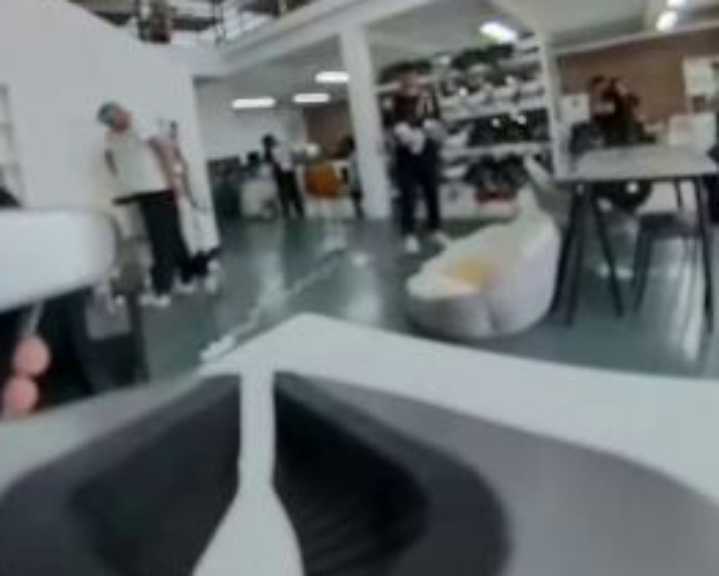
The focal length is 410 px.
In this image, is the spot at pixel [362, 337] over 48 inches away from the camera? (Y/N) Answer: N
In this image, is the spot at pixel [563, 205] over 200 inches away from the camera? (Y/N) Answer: N
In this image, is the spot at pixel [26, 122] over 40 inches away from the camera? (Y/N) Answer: Y
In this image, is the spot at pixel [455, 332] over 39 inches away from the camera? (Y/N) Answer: Y
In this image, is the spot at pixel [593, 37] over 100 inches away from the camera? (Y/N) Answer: Y
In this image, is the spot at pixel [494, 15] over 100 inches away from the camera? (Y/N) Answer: Y
